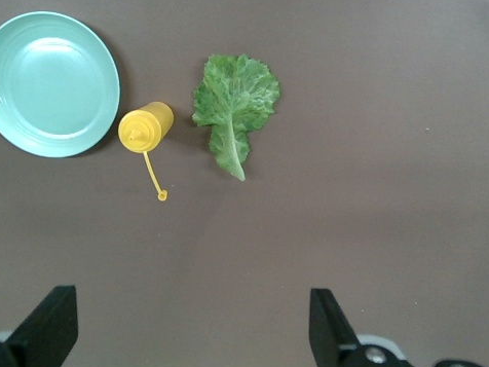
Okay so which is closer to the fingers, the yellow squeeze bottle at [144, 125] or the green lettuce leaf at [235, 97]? yellow squeeze bottle
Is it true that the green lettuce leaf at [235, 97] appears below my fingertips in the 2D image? no
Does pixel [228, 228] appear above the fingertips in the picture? yes
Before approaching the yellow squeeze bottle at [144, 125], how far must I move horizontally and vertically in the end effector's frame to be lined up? 0.071 m left, 0.058 m up
